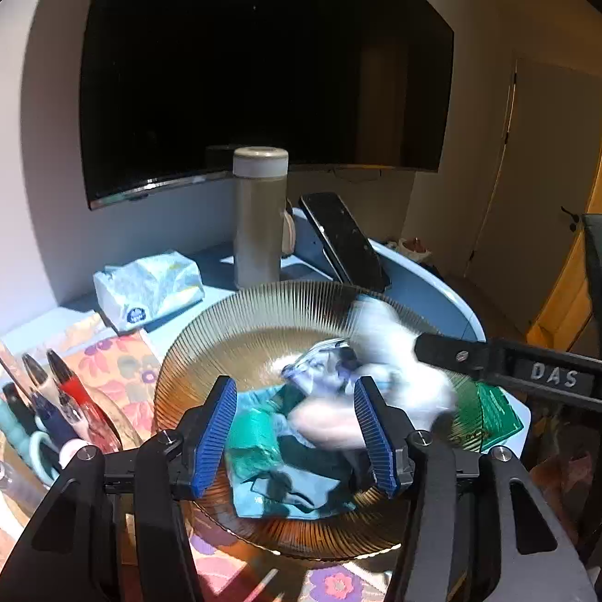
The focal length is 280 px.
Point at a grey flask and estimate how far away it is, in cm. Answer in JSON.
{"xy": [261, 222], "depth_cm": 35.5}
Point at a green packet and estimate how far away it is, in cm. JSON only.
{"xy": [497, 412], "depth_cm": 26.3}
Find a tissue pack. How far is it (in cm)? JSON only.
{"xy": [147, 290], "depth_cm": 32.1}
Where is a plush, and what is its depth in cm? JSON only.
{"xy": [388, 385], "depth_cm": 16.9}
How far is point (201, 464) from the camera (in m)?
0.072
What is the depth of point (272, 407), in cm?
23.9
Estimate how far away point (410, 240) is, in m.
1.204
